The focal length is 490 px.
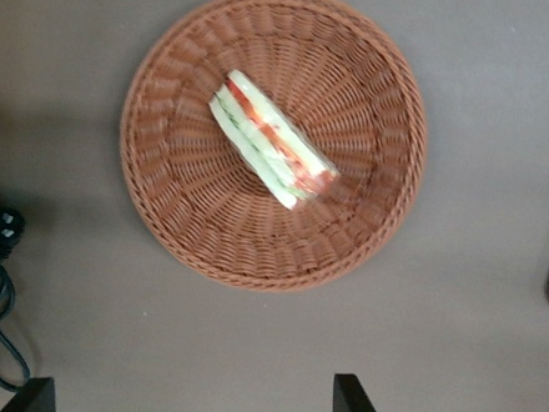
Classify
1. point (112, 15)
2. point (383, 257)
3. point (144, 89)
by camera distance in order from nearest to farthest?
point (144, 89)
point (112, 15)
point (383, 257)

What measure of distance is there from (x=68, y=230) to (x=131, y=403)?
0.751 feet

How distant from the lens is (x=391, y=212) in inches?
19.08

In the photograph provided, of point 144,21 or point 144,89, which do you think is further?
point 144,21

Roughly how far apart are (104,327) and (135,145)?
0.237m

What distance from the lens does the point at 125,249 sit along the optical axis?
21.33 inches

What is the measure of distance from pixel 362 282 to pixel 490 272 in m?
0.150

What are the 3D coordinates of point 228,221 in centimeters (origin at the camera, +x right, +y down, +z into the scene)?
(-4.9, 1.7, 52.3)

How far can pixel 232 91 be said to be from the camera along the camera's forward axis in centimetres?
45.4

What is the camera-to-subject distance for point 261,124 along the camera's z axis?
1.402ft

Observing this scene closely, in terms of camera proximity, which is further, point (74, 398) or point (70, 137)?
point (74, 398)

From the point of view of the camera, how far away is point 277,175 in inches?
15.94

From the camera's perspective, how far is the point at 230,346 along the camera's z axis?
578 mm

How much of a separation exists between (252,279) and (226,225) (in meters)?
0.066

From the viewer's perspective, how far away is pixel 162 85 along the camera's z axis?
463 millimetres

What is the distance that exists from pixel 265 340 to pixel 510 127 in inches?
14.37

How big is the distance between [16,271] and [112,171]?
0.164 m

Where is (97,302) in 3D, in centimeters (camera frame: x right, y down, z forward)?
(-20.4, 11.2, 55.8)

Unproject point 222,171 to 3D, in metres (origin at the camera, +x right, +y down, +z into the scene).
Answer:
(-0.055, -0.036, 0.508)

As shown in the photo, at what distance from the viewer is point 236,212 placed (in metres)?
0.521

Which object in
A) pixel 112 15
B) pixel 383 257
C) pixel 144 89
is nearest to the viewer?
pixel 144 89

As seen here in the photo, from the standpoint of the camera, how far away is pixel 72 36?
1.581ft
